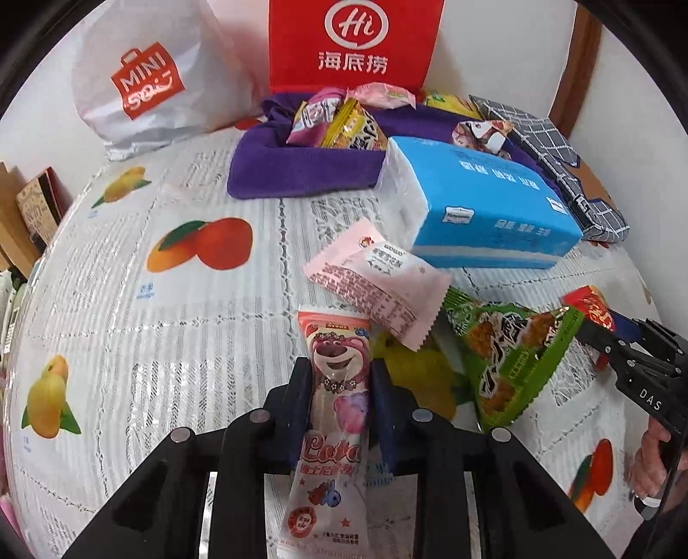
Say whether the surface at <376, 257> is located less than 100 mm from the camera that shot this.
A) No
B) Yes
A
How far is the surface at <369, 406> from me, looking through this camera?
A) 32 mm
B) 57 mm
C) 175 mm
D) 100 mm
D
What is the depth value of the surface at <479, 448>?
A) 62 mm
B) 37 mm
A
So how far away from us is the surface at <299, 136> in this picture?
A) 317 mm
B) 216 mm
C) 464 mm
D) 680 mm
B
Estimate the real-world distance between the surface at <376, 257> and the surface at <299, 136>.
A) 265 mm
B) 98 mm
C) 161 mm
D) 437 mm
C
